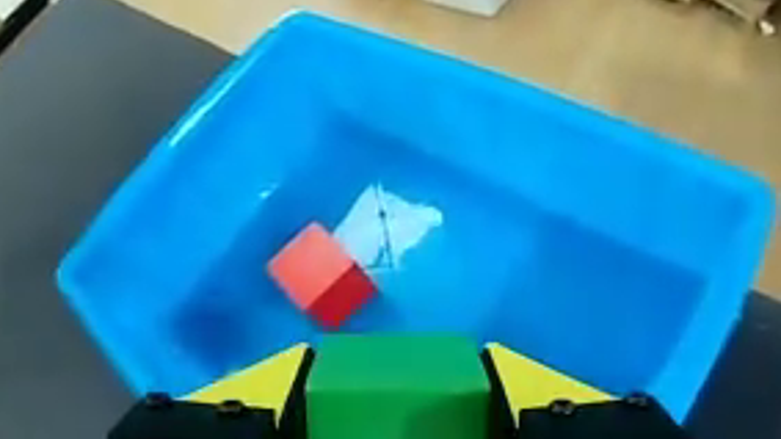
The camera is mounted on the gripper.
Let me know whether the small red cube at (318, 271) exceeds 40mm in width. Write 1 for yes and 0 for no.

0

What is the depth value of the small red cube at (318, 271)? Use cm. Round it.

It's 23cm away.

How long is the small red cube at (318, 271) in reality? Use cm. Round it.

I make the small red cube at (318, 271) about 4cm.

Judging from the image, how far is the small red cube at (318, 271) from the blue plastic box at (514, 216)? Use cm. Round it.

Estimated: 9cm.

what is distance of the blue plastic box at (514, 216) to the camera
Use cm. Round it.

Looks like 25cm.

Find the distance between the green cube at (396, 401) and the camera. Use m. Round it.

It's roughly 0.09m from the lens.

